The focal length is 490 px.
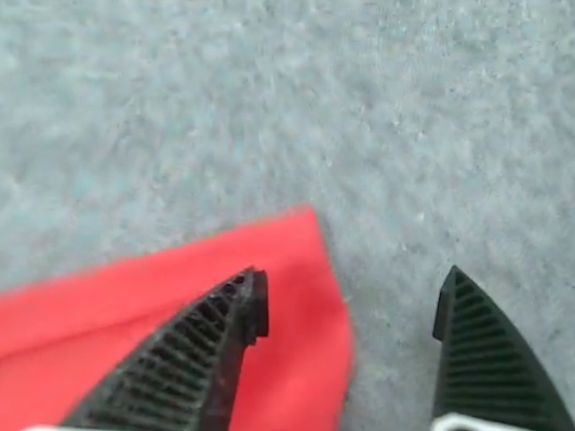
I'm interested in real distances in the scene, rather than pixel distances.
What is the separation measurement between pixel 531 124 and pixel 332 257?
0.239 feet

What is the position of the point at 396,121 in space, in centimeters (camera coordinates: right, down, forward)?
(3.2, -2.8, 14.6)

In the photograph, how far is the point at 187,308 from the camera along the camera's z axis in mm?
113

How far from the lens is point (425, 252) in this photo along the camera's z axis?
5.80 inches

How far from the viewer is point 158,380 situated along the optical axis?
0.091m

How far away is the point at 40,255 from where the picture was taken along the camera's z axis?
14.0cm

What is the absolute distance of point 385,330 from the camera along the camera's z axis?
147 millimetres

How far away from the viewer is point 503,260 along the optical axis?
0.489 ft

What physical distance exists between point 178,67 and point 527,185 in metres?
0.110

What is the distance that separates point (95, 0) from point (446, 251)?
4.88 inches

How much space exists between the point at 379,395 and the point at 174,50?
0.118 m

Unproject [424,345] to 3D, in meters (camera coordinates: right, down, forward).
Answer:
(0.041, 0.039, 0.148)

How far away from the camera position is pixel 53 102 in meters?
0.139

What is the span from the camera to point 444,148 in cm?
14.7

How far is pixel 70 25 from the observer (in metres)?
0.138

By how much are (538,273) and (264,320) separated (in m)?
0.087

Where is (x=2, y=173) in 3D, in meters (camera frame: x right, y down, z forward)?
(-0.079, -0.012, 0.138)

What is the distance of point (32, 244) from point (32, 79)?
46mm
